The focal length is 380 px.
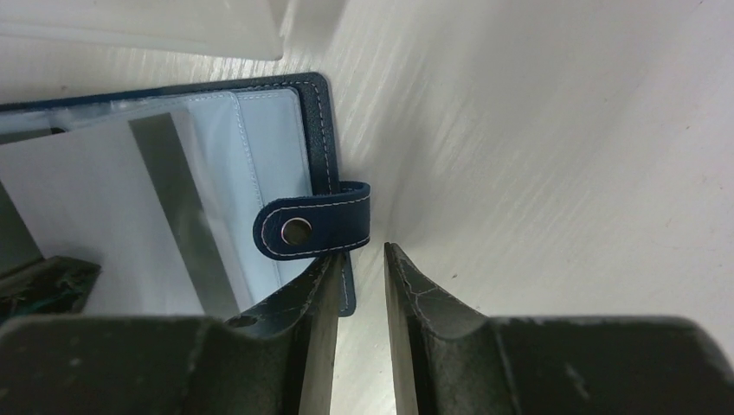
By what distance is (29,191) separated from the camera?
4.28 inches

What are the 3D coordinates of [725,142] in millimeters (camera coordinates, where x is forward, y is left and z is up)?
(136, -132, 24)

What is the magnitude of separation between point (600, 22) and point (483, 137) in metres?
0.05

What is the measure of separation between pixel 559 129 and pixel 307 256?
101mm

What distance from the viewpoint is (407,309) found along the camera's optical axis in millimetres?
84

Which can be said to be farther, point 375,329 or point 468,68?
point 375,329

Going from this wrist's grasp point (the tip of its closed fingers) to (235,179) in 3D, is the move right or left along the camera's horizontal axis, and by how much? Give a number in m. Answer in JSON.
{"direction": "left", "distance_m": 0.048}

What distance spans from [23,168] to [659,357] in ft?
0.48

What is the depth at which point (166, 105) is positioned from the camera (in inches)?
5.17

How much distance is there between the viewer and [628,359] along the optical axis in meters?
0.03

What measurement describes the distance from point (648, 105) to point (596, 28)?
0.114ft

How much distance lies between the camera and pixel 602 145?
13.7cm

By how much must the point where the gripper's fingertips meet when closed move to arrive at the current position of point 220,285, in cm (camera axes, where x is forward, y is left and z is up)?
(0.9, 6.0, -1.6)

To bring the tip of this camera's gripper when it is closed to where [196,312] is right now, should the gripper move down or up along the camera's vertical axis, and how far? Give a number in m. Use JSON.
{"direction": "down", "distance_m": 0.028}

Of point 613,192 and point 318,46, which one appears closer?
point 318,46

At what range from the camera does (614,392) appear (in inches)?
1.19

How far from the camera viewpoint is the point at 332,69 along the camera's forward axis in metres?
0.13

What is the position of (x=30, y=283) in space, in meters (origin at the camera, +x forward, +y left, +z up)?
(0.107, 0.096, -0.021)

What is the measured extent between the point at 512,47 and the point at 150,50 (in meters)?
0.12

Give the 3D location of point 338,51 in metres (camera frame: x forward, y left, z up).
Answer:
(0.125, 0.009, 0.053)

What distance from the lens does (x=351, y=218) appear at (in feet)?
0.43

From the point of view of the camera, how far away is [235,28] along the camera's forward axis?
0.12 metres

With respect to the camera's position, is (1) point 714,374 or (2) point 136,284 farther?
(2) point 136,284

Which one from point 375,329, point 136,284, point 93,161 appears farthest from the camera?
point 375,329

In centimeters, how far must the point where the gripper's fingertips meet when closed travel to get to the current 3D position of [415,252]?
2.5

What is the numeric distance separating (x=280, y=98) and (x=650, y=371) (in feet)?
0.41

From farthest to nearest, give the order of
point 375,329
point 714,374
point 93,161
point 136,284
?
point 375,329, point 136,284, point 93,161, point 714,374
